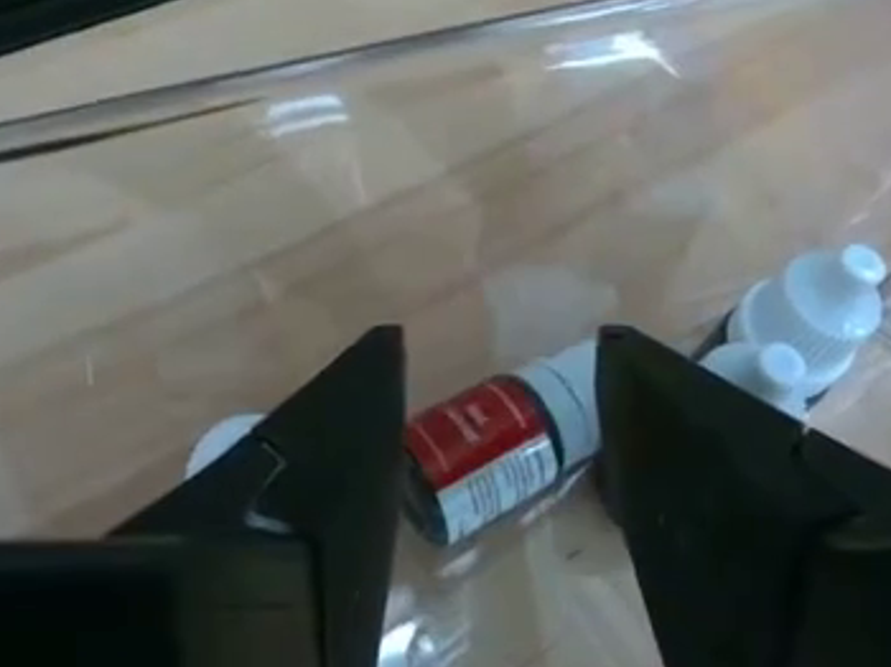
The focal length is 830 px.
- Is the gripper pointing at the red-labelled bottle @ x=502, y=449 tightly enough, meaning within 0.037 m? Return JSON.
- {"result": true}
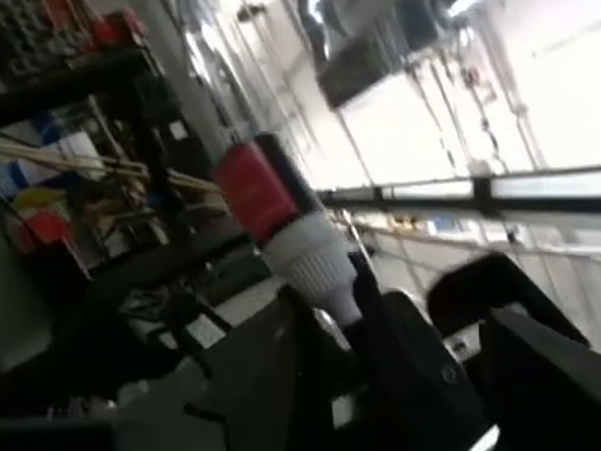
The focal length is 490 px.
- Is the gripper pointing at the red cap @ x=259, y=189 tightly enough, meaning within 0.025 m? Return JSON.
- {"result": false}
